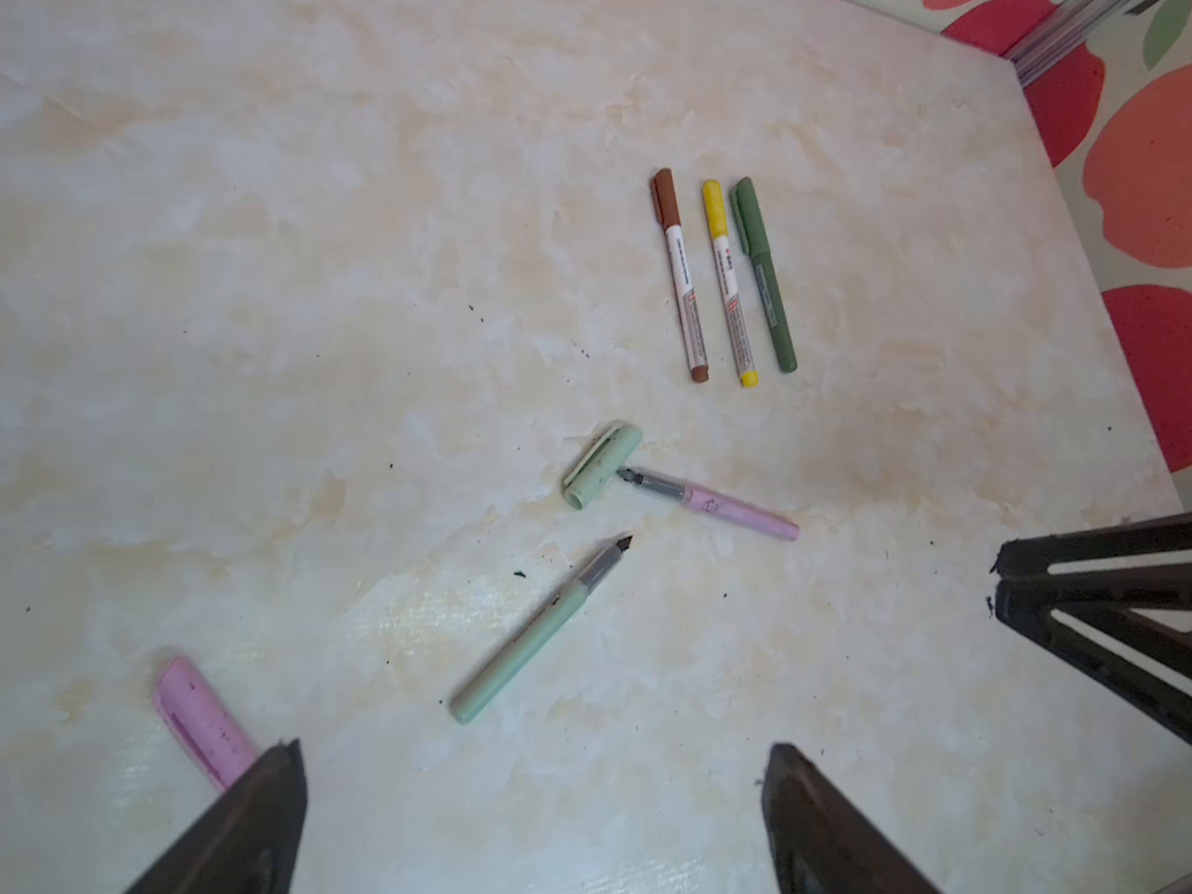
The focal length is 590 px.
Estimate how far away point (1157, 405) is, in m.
0.59
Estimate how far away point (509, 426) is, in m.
0.31
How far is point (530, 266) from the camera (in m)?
0.35
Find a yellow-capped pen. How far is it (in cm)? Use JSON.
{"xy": [711, 187], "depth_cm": 40.8}
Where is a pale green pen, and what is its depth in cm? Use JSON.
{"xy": [513, 656], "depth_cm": 27.6}
